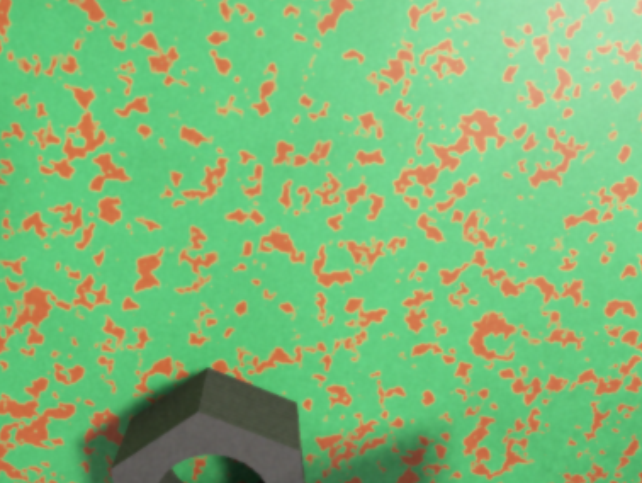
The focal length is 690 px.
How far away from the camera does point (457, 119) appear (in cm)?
14.3

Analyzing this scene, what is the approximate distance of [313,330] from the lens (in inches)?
6.05

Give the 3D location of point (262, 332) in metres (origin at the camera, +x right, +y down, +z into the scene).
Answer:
(-0.013, 0.020, 0.153)

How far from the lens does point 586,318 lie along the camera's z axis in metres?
0.157

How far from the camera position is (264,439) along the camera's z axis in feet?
0.451

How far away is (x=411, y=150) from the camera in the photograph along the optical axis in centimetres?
14.4

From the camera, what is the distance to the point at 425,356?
0.157 metres

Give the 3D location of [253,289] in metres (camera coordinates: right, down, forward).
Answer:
(-0.015, 0.011, 0.150)

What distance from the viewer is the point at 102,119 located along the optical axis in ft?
0.455

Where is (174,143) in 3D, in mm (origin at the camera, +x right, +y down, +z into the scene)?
(-30, -20, 141)

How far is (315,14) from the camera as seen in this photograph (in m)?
0.136

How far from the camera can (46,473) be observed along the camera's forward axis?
0.523ft
